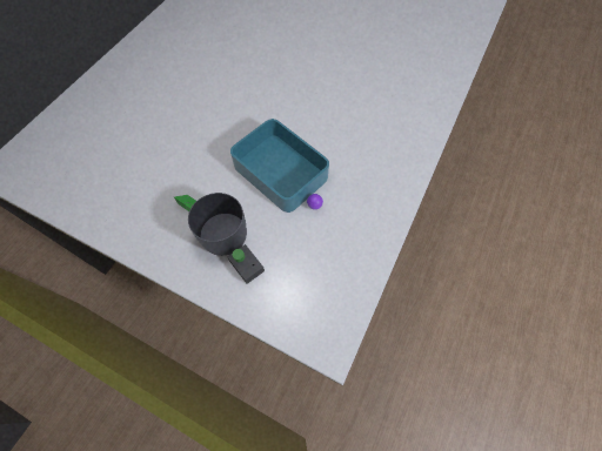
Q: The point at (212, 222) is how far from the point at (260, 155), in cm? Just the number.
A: 23
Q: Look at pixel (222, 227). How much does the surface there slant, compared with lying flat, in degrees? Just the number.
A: 0
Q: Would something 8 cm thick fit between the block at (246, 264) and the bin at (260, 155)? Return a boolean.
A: true
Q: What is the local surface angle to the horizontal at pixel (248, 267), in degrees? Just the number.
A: 2
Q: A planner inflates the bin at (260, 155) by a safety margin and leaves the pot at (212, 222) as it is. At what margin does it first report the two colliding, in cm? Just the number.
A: 8
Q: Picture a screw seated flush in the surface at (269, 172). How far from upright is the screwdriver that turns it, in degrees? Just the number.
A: 0
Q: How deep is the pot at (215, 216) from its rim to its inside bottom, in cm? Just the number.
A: 9
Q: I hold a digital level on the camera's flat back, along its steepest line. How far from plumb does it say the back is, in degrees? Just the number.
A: 64
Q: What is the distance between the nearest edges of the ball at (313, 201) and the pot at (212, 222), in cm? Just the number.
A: 16
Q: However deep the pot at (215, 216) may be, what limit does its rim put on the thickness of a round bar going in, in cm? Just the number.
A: 12
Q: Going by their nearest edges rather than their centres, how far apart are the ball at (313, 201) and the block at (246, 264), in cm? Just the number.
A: 18
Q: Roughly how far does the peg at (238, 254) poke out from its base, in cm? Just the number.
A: 2
